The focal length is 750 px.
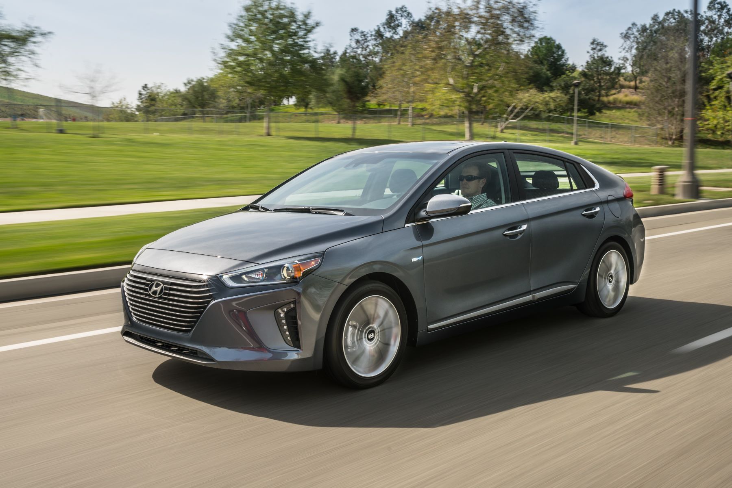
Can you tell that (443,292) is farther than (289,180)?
No

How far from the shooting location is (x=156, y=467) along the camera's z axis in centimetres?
365

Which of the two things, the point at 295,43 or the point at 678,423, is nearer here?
the point at 678,423

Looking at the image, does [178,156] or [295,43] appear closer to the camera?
[178,156]

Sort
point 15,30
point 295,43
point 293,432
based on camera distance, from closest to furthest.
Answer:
point 293,432, point 15,30, point 295,43

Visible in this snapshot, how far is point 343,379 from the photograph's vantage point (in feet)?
15.2

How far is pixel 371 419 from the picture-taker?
428 centimetres

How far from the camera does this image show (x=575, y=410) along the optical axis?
4.40 metres

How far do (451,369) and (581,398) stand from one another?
3.17ft

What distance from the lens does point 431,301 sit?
5.04 metres

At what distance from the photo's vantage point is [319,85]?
51.5 m

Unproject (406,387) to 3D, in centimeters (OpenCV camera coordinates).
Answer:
(26, 93, 485)

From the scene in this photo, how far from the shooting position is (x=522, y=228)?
5699mm

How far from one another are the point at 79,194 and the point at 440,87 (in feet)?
61.6

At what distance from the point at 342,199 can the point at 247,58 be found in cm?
4646

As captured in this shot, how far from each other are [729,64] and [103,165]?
47244 millimetres

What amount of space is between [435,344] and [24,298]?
4.56 meters

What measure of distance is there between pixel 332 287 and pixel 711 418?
228 cm

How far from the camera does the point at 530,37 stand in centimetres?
3152

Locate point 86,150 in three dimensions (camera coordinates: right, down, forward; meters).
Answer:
(-10.97, -3.66, 29.42)

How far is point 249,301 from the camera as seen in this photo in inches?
167

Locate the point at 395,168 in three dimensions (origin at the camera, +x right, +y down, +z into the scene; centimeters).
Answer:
(22, -57, 566)

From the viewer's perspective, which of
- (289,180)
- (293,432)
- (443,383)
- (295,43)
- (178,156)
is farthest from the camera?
(295,43)
